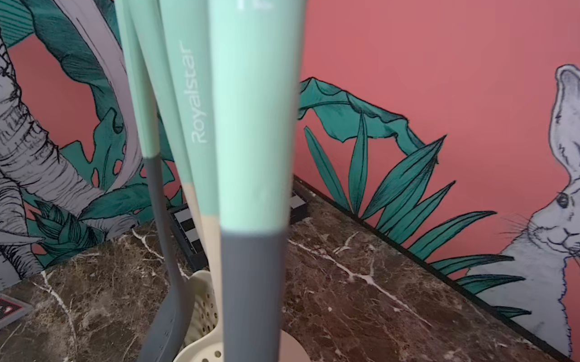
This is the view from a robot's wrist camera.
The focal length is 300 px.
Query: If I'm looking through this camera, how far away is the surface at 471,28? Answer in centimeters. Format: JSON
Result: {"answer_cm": 41.5}
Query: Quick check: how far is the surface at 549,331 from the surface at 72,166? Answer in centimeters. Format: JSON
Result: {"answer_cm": 75.6}
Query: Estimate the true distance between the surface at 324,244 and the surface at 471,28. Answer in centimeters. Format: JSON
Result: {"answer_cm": 33.7}
